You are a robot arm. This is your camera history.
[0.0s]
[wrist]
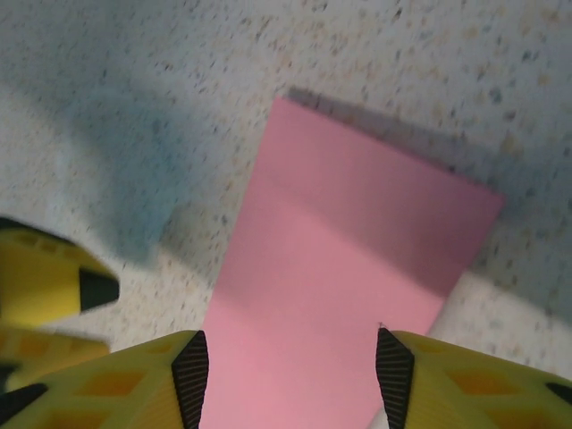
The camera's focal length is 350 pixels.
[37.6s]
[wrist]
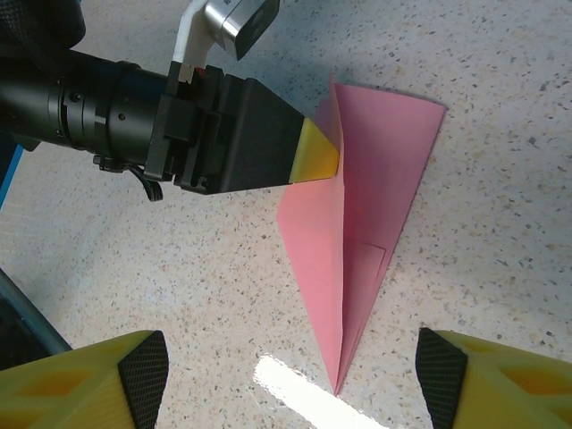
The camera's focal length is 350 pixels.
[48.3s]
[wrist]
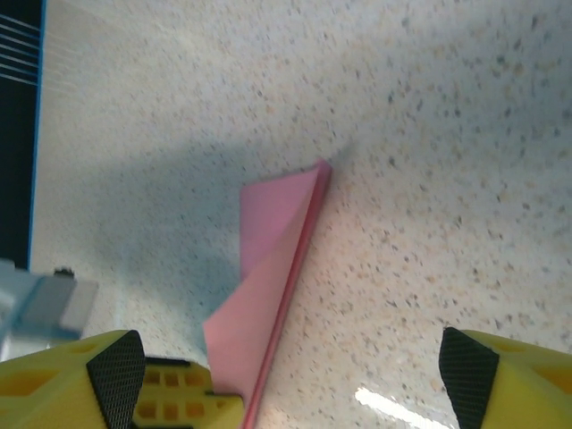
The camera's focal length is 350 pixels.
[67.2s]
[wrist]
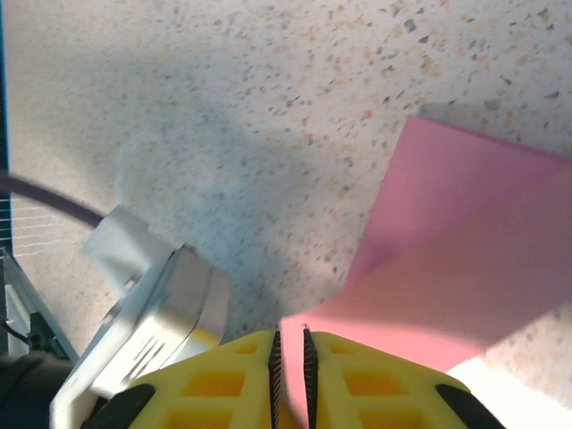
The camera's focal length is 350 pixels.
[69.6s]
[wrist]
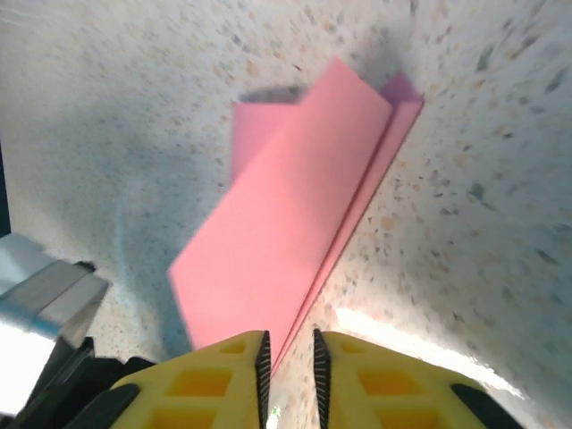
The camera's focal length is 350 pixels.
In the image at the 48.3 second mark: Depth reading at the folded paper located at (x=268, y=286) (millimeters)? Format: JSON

{"estimate_mm": 184}

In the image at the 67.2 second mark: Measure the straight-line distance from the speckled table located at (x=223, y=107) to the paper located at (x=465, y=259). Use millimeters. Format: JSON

{"estimate_mm": 141}

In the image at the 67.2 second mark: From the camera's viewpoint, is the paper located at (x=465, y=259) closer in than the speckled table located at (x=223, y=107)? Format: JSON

{"estimate": true}

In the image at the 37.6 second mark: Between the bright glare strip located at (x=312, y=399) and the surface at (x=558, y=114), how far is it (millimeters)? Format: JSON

{"estimate_mm": 217}

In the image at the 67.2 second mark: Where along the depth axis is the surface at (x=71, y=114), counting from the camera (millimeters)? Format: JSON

{"estimate_mm": 346}

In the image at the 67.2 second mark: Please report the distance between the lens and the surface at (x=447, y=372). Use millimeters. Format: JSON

{"estimate_mm": 122}

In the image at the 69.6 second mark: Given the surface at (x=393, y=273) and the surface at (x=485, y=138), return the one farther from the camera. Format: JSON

{"estimate": "surface at (x=393, y=273)"}

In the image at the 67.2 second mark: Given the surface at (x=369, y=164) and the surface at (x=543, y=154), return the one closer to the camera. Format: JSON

{"estimate": "surface at (x=543, y=154)"}

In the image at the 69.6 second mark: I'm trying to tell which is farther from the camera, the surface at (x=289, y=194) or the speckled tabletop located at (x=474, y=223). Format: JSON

{"estimate": "surface at (x=289, y=194)"}

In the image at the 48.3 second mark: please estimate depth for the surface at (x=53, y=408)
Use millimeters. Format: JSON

{"estimate_mm": 60}

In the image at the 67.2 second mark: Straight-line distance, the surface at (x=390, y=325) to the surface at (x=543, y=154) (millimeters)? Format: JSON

{"estimate_mm": 75}

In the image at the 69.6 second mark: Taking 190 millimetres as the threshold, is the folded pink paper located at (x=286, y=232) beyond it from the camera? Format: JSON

{"estimate": false}

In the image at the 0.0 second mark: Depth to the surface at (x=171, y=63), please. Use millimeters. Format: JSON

{"estimate_mm": 188}

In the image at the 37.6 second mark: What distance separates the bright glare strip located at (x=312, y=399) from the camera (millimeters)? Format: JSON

{"estimate_mm": 222}

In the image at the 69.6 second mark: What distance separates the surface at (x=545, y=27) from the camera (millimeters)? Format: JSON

{"estimate_mm": 75}

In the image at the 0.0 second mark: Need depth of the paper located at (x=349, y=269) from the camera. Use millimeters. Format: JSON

{"estimate_mm": 138}

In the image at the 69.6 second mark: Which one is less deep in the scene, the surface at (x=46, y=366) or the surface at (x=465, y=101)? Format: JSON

{"estimate": "surface at (x=465, y=101)"}

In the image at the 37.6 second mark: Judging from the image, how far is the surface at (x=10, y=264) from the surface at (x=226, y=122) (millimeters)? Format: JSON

{"estimate_mm": 528}

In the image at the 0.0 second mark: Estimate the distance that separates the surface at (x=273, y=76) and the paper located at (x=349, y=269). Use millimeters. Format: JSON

{"estimate_mm": 89}

